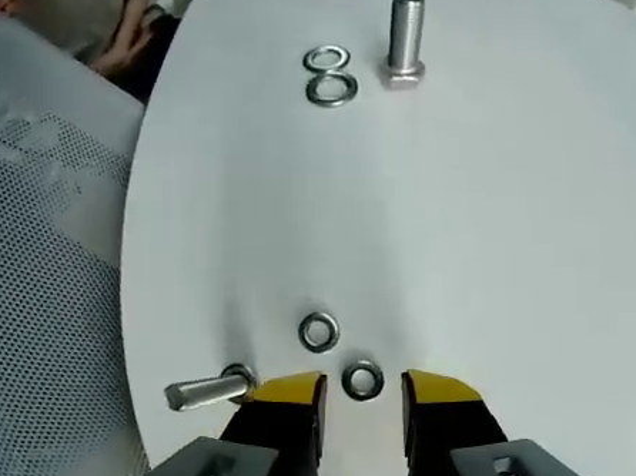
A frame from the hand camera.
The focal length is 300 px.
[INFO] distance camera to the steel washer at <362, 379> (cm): 12
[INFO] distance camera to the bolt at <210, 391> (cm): 9
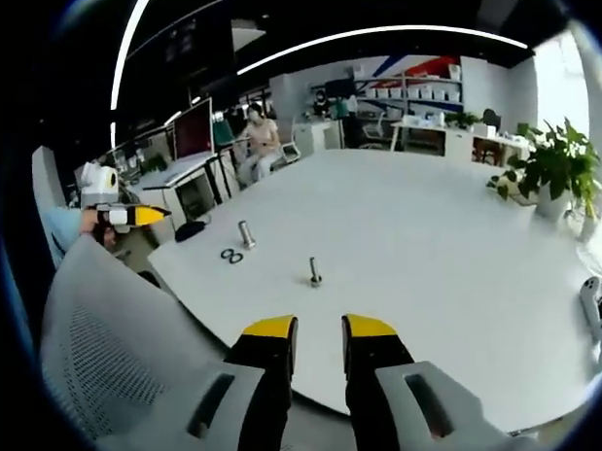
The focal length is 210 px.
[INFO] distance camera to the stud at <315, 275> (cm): 34
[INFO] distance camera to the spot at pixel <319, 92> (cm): 450
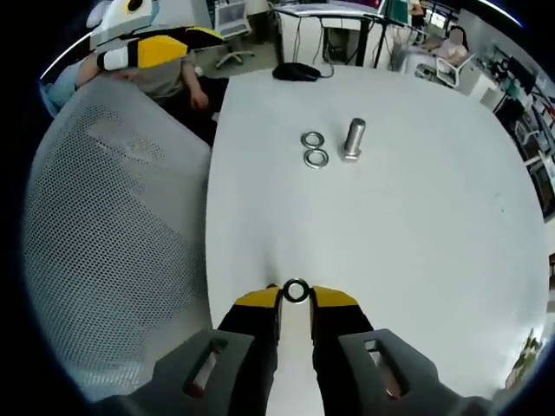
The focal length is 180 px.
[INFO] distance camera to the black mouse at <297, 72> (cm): 33
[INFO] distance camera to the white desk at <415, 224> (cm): 20
